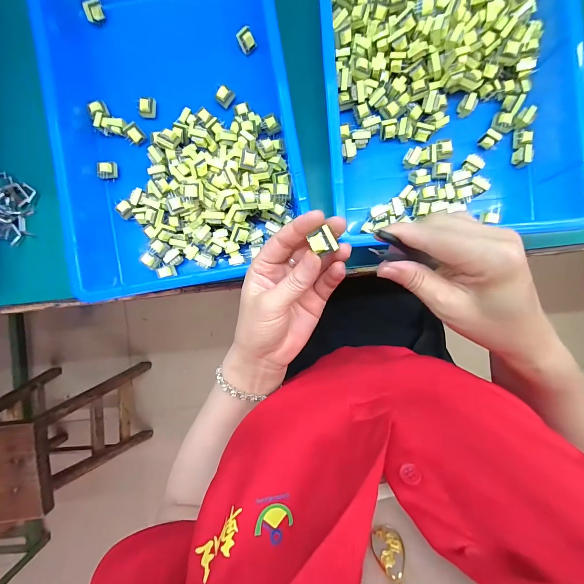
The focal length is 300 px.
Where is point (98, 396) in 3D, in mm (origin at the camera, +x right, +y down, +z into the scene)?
(-565, 307, 867)

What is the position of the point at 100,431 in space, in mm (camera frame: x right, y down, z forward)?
(-563, 409, 871)

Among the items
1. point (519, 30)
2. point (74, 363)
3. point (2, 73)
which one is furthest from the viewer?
point (74, 363)

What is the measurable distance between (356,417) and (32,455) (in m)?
0.787

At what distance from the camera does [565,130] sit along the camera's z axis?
11.61 inches

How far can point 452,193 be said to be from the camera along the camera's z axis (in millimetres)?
324

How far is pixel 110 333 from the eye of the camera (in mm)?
1189

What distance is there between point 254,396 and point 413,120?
33.9cm

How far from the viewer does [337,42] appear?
0.321 meters

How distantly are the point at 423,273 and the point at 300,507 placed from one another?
16.9 cm

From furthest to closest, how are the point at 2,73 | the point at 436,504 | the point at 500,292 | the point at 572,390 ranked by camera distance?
the point at 2,73 → the point at 572,390 → the point at 500,292 → the point at 436,504

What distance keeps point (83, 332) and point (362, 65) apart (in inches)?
49.46

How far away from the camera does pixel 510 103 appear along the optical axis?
0.323 meters

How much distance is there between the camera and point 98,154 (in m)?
0.346

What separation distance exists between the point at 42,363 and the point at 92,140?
1.085 meters

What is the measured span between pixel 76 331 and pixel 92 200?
1.016 metres

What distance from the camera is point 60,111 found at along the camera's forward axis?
30.1cm

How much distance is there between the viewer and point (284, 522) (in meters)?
0.172

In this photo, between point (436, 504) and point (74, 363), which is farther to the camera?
point (74, 363)

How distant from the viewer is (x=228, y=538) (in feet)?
0.546

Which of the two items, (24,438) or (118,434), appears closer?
(24,438)

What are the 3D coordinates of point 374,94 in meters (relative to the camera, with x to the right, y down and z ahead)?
(0.091, -0.218, 0.327)

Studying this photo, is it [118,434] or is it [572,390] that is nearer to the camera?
[572,390]
